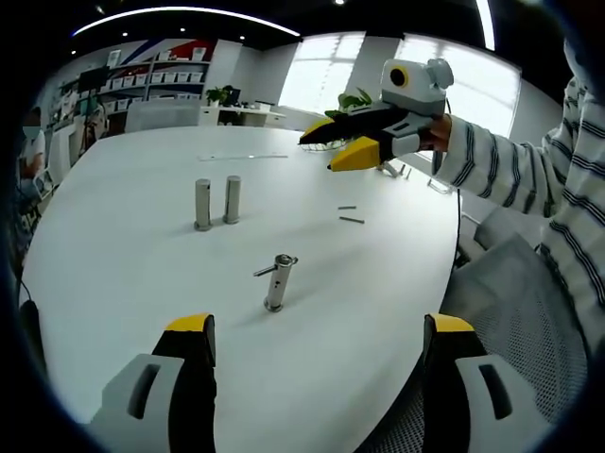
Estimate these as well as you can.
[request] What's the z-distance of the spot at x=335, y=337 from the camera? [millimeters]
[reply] 170 millimeters
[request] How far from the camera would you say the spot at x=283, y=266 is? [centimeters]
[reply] 14.6 centimeters
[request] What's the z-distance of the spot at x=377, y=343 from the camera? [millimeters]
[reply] 174 millimeters
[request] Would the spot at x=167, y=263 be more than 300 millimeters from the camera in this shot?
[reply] No
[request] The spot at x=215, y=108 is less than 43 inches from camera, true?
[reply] No
